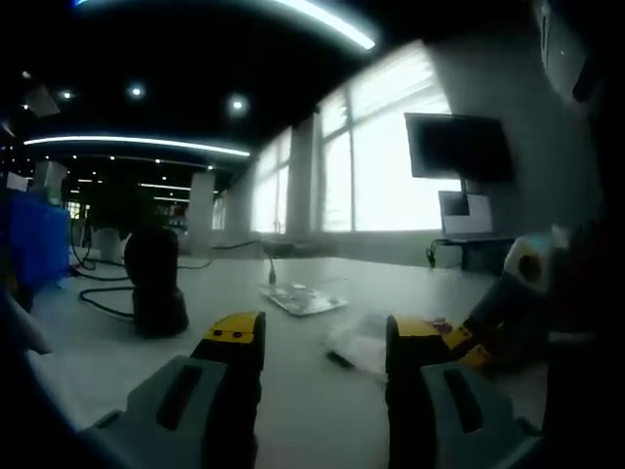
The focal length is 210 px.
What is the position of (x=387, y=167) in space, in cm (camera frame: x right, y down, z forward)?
(64.1, -60.1, 175.6)

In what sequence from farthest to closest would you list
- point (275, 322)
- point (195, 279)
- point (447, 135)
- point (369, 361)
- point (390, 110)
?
point (390, 110) → point (447, 135) → point (195, 279) → point (275, 322) → point (369, 361)

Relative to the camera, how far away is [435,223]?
1362 millimetres

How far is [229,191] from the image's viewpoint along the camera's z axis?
5113 millimetres

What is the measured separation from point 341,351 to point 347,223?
1.974m

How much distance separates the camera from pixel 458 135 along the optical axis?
89.3cm

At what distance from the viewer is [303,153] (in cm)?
292.3

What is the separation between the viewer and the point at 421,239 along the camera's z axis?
1.453 m

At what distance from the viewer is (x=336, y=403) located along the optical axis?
135 mm

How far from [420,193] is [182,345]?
168.1 cm

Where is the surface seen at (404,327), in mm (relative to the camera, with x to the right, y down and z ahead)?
(45, 49, 92)

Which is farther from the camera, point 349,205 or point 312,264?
point 349,205

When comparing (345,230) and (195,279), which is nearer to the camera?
(195,279)

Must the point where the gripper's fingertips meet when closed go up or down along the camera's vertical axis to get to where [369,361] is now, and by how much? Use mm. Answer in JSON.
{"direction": "down", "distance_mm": 101}

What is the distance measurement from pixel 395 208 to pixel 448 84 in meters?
1.215

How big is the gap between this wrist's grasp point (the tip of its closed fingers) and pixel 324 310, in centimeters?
28.7

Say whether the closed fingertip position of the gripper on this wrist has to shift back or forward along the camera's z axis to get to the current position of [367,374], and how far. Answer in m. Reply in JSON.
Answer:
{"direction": "forward", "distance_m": 0.055}

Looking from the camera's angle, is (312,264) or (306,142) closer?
(312,264)

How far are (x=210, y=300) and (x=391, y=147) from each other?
1851 mm

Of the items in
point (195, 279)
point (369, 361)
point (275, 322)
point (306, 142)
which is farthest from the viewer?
point (306, 142)

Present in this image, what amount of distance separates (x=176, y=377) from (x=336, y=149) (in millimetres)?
2520

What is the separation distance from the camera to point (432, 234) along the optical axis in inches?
54.12

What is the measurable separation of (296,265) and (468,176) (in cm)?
107.4

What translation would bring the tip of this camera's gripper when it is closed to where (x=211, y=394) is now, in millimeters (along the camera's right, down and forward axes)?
(-32, 2, -79)

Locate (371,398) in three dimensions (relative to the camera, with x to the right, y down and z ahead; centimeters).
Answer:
(4.9, 14.9, 13.8)

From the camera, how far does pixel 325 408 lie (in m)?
0.127

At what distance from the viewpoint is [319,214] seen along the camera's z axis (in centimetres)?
257.6
